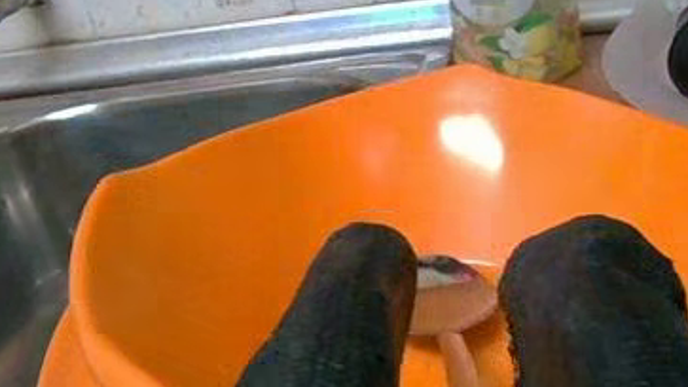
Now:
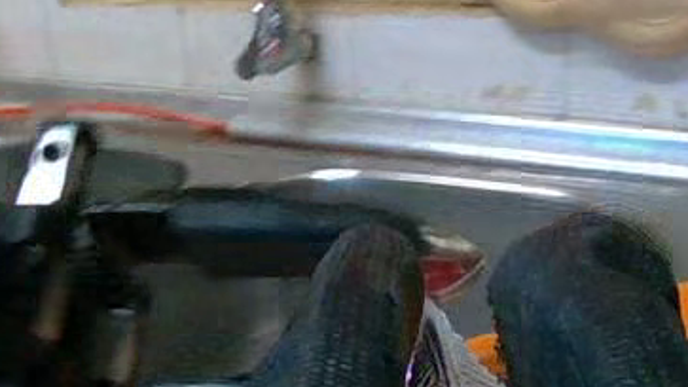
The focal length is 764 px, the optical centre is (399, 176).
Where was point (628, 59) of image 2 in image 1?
out of view
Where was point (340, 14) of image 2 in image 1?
out of view
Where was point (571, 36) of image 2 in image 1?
out of view
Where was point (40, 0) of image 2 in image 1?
out of view
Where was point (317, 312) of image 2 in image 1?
on the gripper
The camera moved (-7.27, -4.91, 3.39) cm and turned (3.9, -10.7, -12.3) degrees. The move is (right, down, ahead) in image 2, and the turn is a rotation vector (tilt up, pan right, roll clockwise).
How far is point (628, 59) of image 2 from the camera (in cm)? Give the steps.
In image 1: out of view, so can't triangulate
Depth by eye ≈ 57.2 cm
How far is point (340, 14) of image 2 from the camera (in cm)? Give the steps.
In image 1: out of view, so can't triangulate
Depth by eye ≈ 67.3 cm
